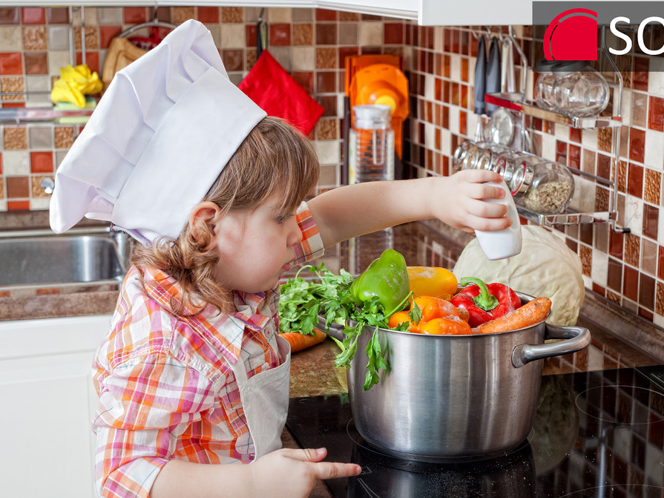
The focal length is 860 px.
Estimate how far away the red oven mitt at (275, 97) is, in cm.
226.6
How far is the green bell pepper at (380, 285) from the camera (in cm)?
99.8
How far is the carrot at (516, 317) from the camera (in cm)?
96.0
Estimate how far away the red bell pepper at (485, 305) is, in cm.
105.6
